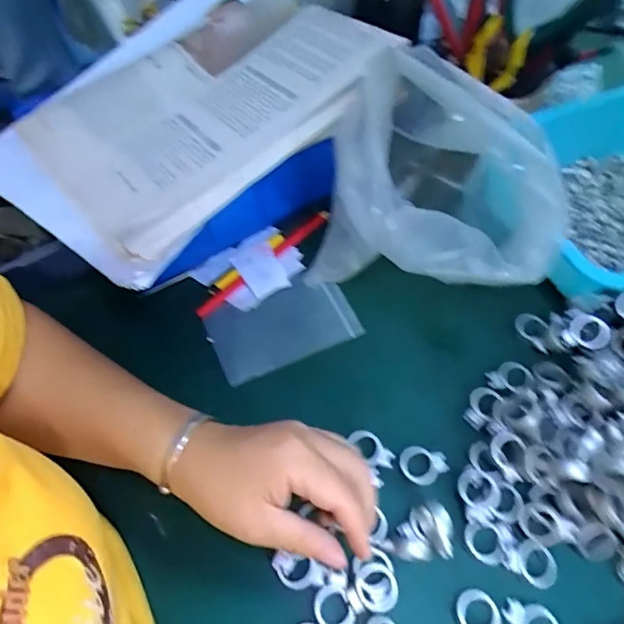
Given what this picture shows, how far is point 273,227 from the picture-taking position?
0.479m

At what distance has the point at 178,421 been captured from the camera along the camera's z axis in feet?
0.951

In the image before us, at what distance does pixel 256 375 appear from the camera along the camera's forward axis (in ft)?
1.293

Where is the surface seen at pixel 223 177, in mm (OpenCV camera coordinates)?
(-68, -103, 357)

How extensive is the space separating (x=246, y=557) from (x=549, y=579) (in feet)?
0.670

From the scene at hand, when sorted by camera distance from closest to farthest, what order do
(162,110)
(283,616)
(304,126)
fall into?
(283,616)
(304,126)
(162,110)

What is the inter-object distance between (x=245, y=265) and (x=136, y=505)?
220 millimetres

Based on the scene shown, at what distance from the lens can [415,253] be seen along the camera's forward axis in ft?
1.039

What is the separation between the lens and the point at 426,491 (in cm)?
34.1

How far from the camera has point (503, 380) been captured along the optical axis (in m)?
0.384

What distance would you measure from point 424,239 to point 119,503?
28.6cm

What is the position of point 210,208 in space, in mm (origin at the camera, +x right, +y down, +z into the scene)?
(-74, -76, 339)

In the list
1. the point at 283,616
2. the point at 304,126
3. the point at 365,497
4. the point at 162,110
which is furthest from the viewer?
the point at 162,110

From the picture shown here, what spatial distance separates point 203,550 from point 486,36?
45.6 cm

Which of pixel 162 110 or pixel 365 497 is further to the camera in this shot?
pixel 162 110

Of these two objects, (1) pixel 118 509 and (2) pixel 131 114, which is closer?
(1) pixel 118 509

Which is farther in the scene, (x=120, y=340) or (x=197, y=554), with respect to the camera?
(x=120, y=340)

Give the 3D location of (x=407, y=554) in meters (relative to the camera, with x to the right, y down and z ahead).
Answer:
(0.063, 0.160, 0.306)

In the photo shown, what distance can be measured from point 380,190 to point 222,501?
21.7 centimetres

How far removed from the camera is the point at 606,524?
12.27 inches

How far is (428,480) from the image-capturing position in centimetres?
34.4

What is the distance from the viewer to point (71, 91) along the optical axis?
44.1cm

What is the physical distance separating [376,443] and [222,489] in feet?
0.433
